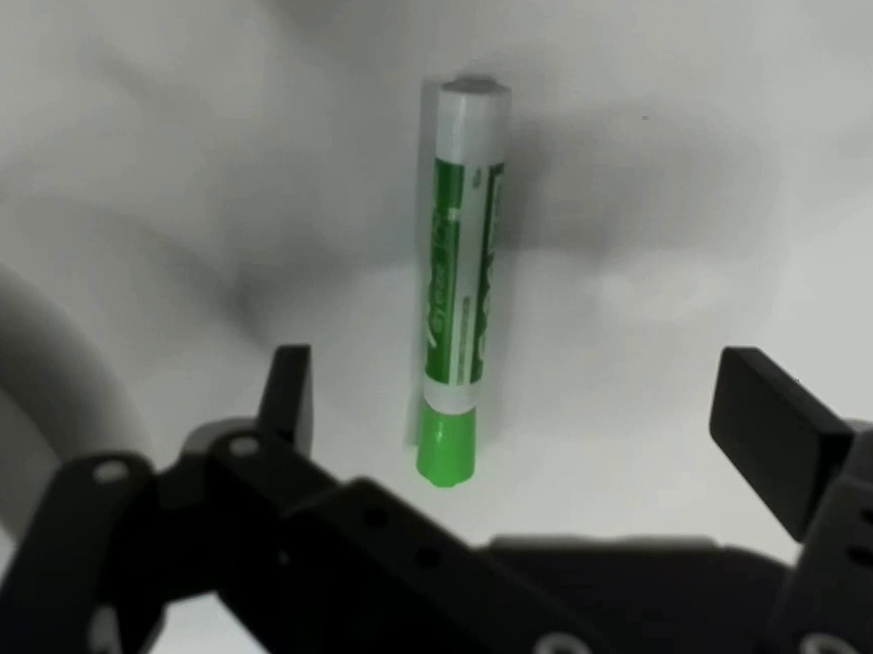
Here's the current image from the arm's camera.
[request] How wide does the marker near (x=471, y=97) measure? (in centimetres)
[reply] 1.7
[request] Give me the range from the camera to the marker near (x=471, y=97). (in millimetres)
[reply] 182
